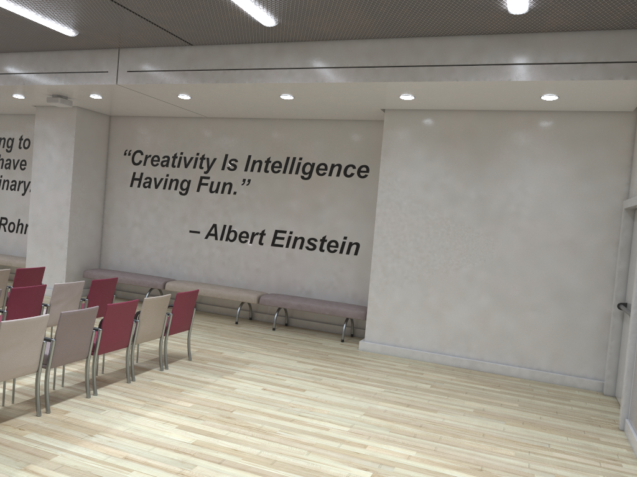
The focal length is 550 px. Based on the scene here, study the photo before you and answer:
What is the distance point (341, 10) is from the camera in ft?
18.4

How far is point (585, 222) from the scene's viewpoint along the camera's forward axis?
7.00 m

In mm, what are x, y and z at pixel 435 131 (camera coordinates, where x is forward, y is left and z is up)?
(7672, -1622, 1499)

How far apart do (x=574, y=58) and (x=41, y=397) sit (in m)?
6.18

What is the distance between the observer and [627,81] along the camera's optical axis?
551 centimetres

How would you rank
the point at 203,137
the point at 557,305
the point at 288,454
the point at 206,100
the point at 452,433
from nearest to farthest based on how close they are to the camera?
1. the point at 288,454
2. the point at 452,433
3. the point at 557,305
4. the point at 206,100
5. the point at 203,137

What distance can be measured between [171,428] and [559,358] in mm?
5006

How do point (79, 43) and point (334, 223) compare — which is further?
point (334, 223)

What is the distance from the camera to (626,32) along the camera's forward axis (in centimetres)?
547

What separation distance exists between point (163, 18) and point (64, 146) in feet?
15.9

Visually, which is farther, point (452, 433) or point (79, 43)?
point (79, 43)

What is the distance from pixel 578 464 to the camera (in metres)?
4.62

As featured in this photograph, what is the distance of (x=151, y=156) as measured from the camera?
10.4 m

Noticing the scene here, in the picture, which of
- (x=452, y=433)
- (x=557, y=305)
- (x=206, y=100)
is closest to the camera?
(x=452, y=433)

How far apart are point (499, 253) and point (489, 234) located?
277mm

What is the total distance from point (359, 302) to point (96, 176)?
5.65 m

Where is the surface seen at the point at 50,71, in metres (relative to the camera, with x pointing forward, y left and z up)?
(8.18, 3.97, 2.49)

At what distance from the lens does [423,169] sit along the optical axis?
25.4ft

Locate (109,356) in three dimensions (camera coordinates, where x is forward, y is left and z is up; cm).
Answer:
(662, 251, -142)

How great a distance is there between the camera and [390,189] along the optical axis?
7.91m

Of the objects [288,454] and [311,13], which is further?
[311,13]

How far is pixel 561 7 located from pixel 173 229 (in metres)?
7.42

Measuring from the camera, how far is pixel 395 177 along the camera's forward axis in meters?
7.88
